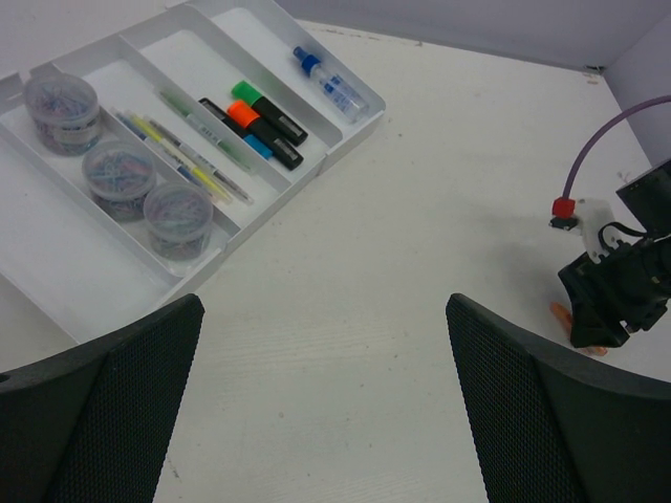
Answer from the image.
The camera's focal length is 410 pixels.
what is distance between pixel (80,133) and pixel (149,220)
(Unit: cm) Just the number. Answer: 12.7
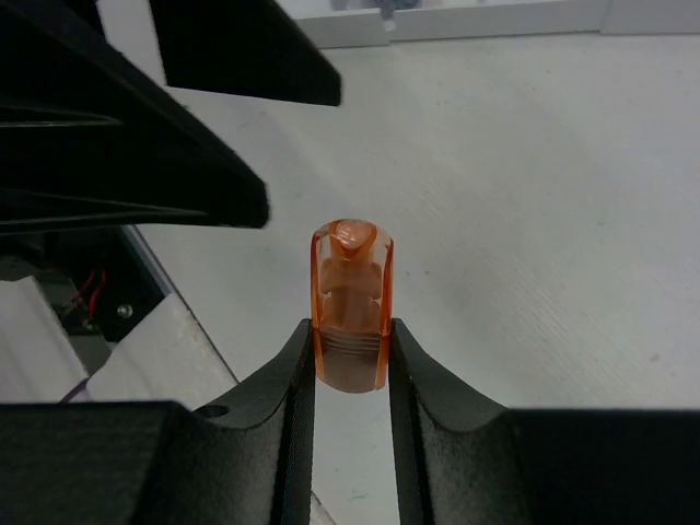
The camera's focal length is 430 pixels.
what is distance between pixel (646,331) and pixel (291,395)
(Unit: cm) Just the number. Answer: 30.9
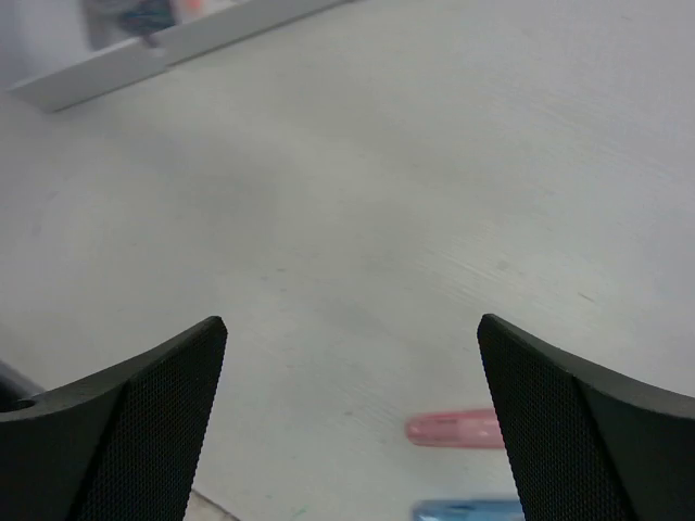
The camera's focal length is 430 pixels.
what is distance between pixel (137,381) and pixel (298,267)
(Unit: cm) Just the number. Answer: 25.1
